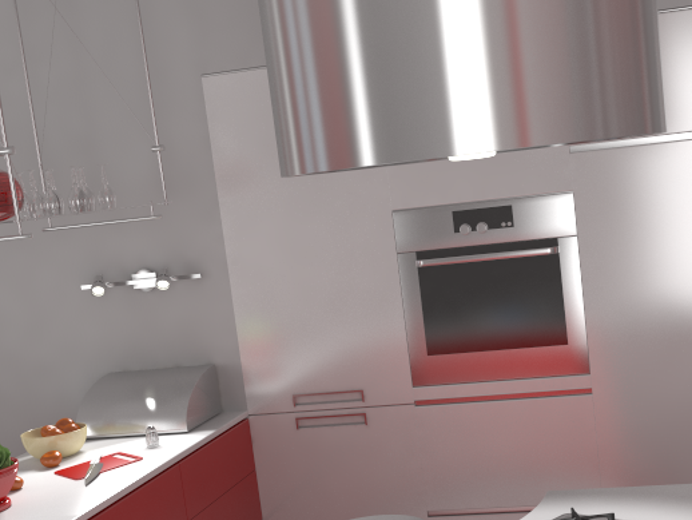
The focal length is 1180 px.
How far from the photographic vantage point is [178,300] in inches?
164

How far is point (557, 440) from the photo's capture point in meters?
3.86

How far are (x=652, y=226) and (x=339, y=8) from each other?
2.22 meters

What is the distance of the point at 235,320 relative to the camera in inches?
162

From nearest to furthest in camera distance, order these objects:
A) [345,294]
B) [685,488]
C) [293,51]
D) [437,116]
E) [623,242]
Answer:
1. [437,116]
2. [293,51]
3. [685,488]
4. [623,242]
5. [345,294]

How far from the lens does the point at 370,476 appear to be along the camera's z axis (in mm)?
4048

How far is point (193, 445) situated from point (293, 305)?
2.10 ft

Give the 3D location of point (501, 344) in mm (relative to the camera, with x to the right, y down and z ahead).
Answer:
(514, 277, 3880)

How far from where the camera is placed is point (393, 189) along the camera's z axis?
3928mm

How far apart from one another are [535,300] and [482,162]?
477 millimetres

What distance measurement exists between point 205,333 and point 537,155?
4.28ft

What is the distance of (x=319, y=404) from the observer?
160 inches

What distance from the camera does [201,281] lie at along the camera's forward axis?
415 centimetres

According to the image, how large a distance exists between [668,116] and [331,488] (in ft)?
5.51

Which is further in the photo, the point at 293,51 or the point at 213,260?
the point at 213,260

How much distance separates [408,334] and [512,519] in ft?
2.35

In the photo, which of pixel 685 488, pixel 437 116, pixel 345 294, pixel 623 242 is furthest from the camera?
pixel 345 294

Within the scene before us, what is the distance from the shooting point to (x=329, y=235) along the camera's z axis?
4.00m

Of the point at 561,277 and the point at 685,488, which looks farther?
the point at 561,277

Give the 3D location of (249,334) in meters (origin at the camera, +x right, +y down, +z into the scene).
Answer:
(-0.33, 0.26, 4.12)

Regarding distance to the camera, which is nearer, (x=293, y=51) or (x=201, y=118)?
(x=293, y=51)

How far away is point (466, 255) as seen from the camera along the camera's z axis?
12.6 ft

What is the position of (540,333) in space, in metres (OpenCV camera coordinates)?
(0.64, 0.24, 3.84)
